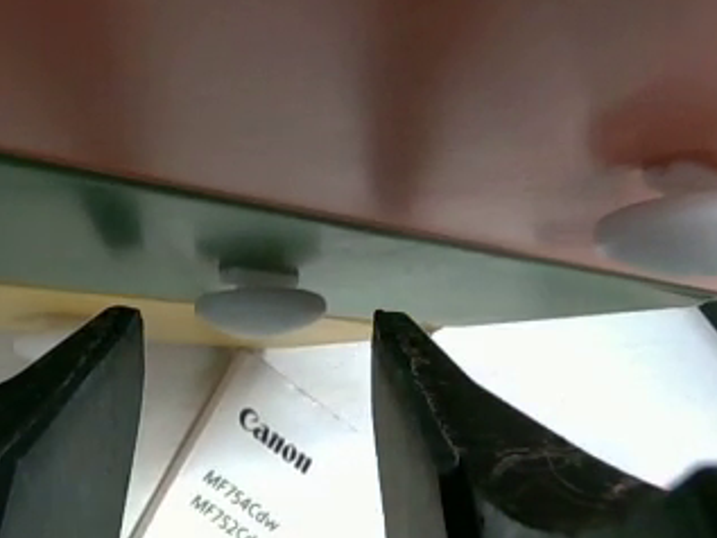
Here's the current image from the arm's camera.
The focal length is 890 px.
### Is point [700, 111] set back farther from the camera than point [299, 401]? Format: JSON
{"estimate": false}

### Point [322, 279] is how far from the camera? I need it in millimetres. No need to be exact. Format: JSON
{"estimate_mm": 148}

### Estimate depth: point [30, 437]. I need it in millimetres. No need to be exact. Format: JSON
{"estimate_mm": 89}

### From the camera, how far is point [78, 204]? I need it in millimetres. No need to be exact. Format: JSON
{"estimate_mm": 97}

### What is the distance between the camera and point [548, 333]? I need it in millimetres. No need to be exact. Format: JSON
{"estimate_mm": 404}

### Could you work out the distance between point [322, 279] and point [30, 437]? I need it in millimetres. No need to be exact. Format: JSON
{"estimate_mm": 67}

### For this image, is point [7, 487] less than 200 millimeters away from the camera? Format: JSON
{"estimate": true}

